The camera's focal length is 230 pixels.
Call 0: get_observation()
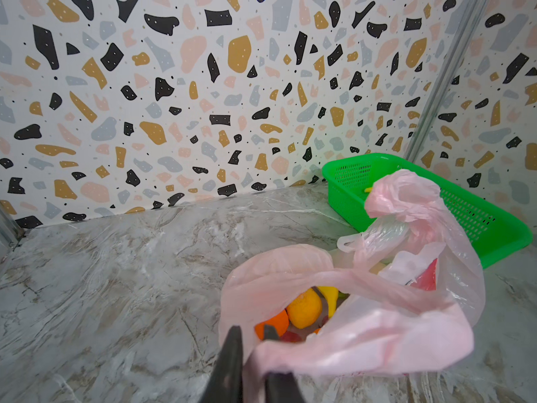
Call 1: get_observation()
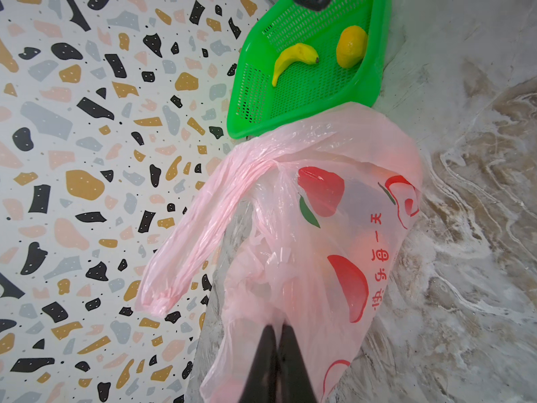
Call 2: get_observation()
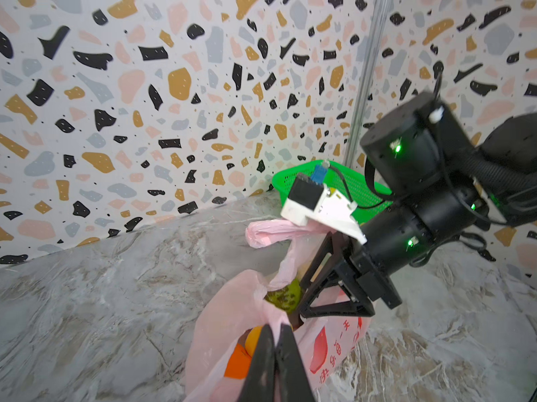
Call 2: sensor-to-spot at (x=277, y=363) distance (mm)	73
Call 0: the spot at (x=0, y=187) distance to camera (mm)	455
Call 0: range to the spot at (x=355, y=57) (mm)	611
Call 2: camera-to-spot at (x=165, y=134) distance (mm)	595
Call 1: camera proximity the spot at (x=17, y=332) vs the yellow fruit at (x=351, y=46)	yellow fruit at (x=351, y=46)
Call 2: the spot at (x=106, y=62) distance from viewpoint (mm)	486
